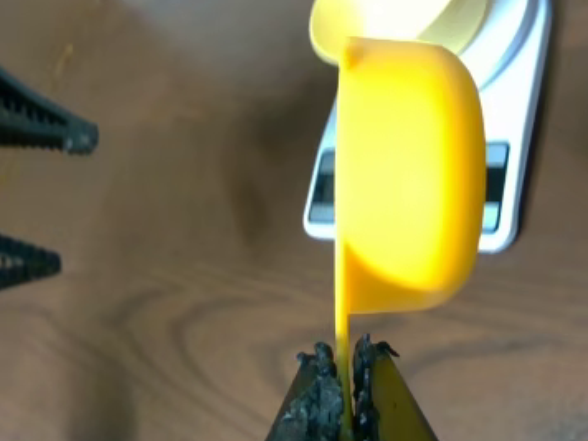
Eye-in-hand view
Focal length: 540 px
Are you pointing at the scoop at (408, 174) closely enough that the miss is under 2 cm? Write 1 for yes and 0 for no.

0

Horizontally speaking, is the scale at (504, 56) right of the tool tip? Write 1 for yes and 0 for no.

1

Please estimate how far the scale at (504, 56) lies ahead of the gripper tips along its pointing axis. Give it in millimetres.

Approximately 252 mm.

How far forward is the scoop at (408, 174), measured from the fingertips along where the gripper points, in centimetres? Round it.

2 cm or so.

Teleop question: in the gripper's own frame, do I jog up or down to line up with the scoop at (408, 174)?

It's up in the gripper's frame.

